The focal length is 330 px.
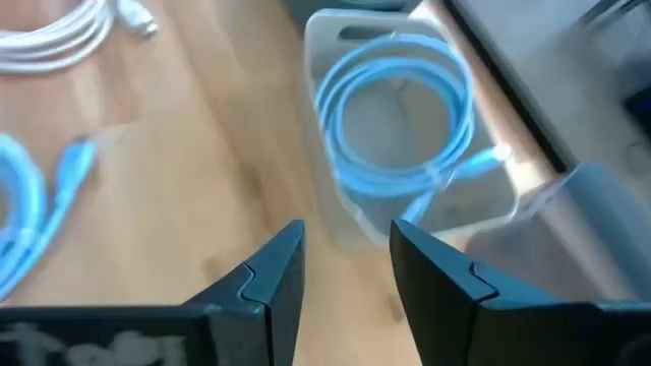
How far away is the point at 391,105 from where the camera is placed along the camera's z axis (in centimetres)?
35.7

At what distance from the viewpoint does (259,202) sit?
0.910 feet

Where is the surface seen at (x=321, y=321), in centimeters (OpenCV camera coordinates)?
(-0.1, 10.9, 25.7)

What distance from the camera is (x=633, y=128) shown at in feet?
6.570

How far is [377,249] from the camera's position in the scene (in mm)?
294

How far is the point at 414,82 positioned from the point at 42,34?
322 mm

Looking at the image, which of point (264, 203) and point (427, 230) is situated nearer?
point (264, 203)

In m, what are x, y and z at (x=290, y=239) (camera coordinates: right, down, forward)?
(-0.009, 0.016, 0.090)

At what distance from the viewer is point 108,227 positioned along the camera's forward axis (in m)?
0.237

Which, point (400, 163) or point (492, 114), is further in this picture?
point (492, 114)

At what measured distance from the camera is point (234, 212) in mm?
268

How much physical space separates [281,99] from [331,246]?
0.489 ft

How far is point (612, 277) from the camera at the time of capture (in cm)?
34.8

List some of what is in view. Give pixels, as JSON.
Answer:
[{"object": "coiled blue cable", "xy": [396, 121]}, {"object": "clear bin", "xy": [350, 220]}]

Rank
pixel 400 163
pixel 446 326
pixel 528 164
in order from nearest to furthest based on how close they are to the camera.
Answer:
pixel 446 326 < pixel 400 163 < pixel 528 164

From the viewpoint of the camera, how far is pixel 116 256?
231 millimetres

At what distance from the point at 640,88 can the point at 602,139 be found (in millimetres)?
486

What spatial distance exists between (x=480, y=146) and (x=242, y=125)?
20.4cm
